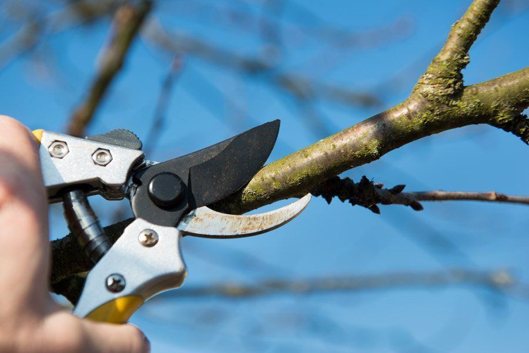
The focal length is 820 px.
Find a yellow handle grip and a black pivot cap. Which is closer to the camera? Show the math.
Yellow handle grip: pixel (117, 310), depth ~ 35.3 cm
Black pivot cap: pixel (166, 189), depth ~ 39.9 cm
Depths: 35.3 < 39.9
Closer: yellow handle grip
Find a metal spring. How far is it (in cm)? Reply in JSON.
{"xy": [85, 225], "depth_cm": 38.0}
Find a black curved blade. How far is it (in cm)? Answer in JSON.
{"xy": [207, 174], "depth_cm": 40.9}
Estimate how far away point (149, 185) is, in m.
0.402
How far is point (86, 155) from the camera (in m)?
0.394
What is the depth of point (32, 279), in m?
0.304
